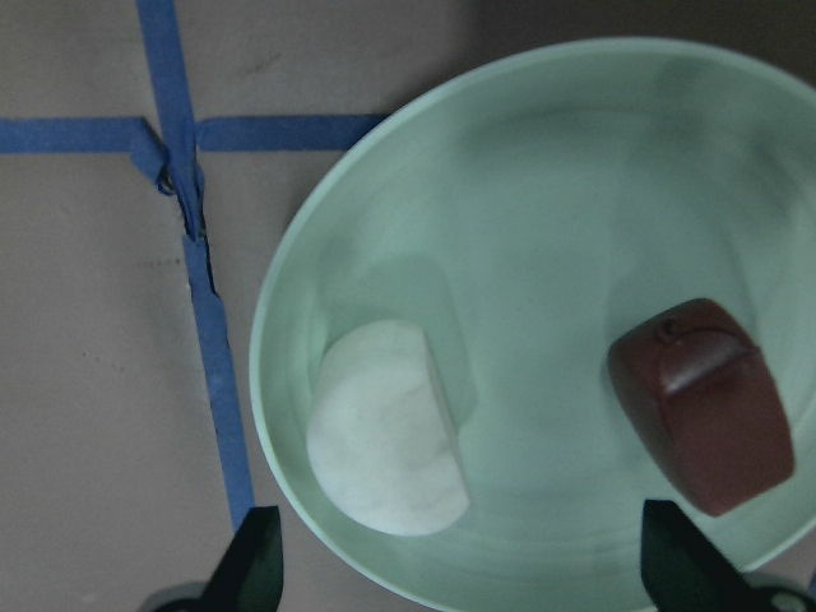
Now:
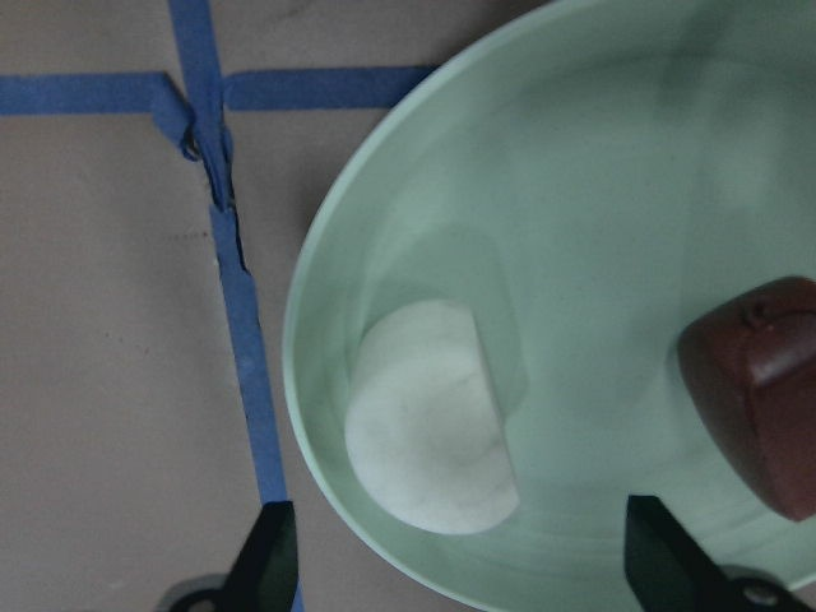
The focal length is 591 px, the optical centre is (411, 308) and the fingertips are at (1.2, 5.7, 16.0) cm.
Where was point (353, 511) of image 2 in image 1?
[315, 516]
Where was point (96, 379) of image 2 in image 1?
[73, 396]
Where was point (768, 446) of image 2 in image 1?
[681, 448]
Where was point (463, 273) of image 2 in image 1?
[415, 296]
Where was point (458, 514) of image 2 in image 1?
[411, 516]
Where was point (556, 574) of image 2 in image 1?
[505, 575]
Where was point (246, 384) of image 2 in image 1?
[216, 399]
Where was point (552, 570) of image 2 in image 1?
[501, 571]
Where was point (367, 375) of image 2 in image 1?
[328, 389]
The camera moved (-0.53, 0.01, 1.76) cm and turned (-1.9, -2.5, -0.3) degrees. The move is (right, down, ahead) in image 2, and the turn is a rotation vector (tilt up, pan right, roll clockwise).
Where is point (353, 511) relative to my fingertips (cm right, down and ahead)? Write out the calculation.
Same point in image 1: (315, 516)
Lens distortion: small
With the camera's turn undone = (315, 516) rotated by (1.9, 2.5, 0.3) degrees = (341, 493)
Parallax in y = 493 − 511 = -18 px
Pixels from centre = 493 − 308 = 185 px
Depth = (focal length × move down − pixels from centre × move ahead) / parallax = (591 × 0.01 − 185 × 1.76) / (-18) = (5.91 − 325.6) / (-18) = -319.69 / (-18) = 17.8 cm
Right of the camera = (x − centre x) × depth / focal length = (353 − 411) × 17.8 / 591 = -1.7 cm
Down from the camera = (y − centre y) × depth / focal length = (511 − 308) × 17.8 / 591 = 6.1 cm
From the fingertips = (right, down, depth) − fingertips = (-1.7, 6.1, 17.8) − (1.2, 5.7, 16.0) = (-2.9, 0.4, 1.8) cm
Is that point where the fingertips would close? no
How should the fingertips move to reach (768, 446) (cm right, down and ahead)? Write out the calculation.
Same point in image 1: (681, 448)
Lens distortion: small
With the camera's turn undone = (681, 448) rotated by (1.9, 2.5, 0.3) degrees = (710, 432)
Parallax in x = 710 − 768 = -58 px
Pixels from centre = 710 − 411 = 299 px
Depth = (focal length × move right − pixels from centre × move ahead) / parallax = (591 × (-0.53) − 299 × 1.76) / (-58) = (-313.23 − 526.24) / (-58) = -839.47 / (-58) = 14.5 cm
Right of the camera = (x − centre x) × depth / focal length = (768 − 411) × 14.5 / 591 = 8.8 cm
Down from the camera = (y − centre y) × depth / focal length = (446 − 308) × 14.5 / 591 = 3.4 cm
From the fingertips = (right, down, depth) − fingertips = (8.8, 3.4, 14.5) − (1.2, 5.7, 16.0) = (7.6, -2.3, -1.5) cm
Is that point where the fingertips would close? no
